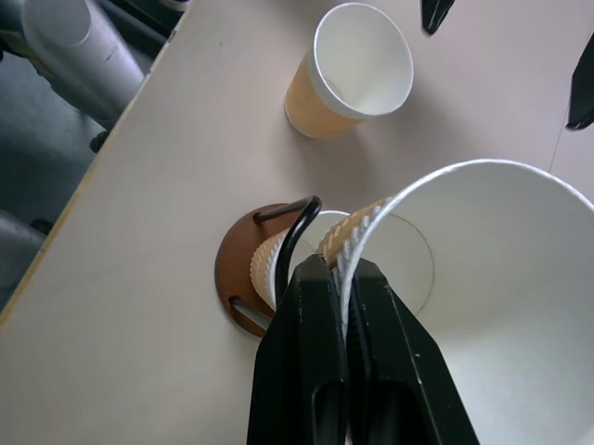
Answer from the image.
Which of the point at (x=458, y=337) and the point at (x=545, y=411) is at the front, depth-wise?
Answer: point at (x=545, y=411)
Which of the point at (x=91, y=259) and the point at (x=466, y=382) is at the front, depth-wise?
Answer: point at (x=466, y=382)
Which of the point at (x=318, y=169) and the point at (x=131, y=174) is at the front, depth-wise?
Answer: point at (x=131, y=174)
In this picture, how far from the camera is the point at (x=266, y=167) (mm)?
Answer: 296
How much is the distance from the point at (x=318, y=169) to the point at (x=458, y=337) (mm)?
Answer: 209
